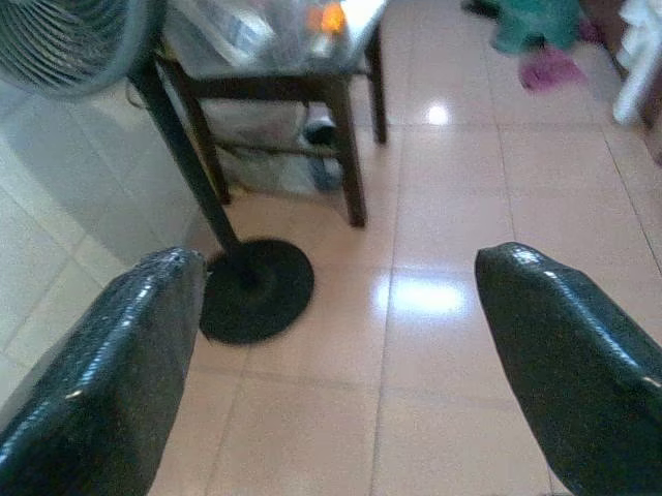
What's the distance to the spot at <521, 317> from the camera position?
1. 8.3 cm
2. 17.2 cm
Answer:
1
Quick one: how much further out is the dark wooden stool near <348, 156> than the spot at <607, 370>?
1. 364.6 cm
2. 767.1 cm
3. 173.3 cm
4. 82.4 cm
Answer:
4
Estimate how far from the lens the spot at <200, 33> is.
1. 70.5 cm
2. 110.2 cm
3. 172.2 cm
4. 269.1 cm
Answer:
1
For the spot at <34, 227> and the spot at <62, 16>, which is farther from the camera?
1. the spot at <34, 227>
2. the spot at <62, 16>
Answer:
1
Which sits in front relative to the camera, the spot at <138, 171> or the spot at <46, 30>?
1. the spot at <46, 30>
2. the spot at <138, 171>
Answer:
1
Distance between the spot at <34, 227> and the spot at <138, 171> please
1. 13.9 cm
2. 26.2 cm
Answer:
2
